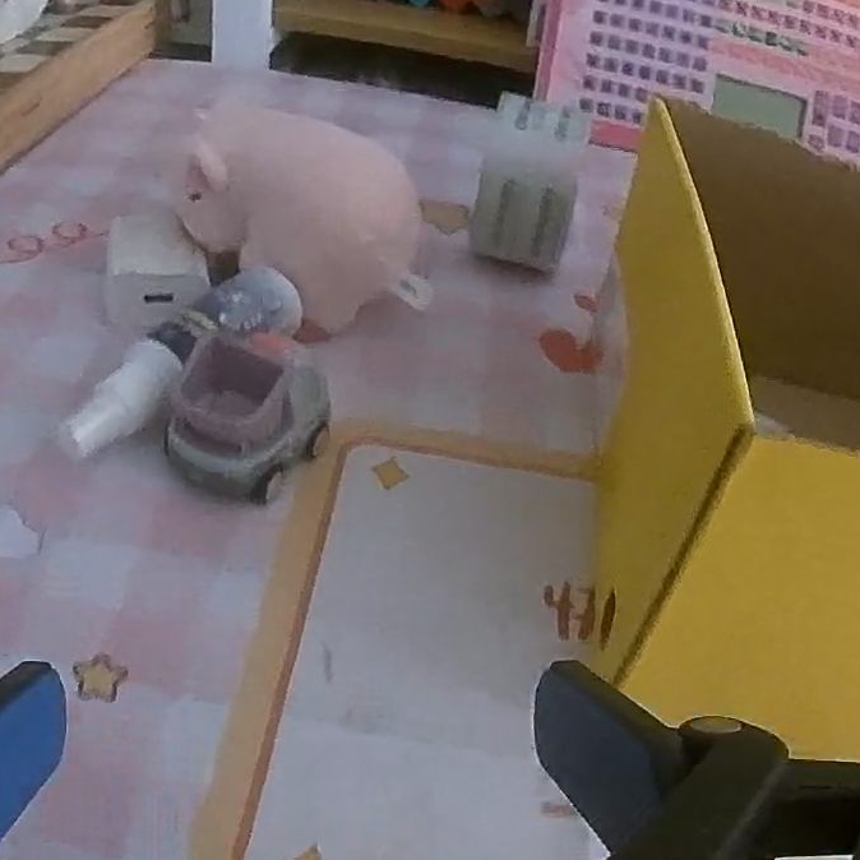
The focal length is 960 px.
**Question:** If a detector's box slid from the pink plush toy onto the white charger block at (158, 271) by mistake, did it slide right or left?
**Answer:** left

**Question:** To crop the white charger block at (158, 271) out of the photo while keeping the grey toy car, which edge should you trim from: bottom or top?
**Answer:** top

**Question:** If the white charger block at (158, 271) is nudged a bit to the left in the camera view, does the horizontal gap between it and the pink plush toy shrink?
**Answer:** no

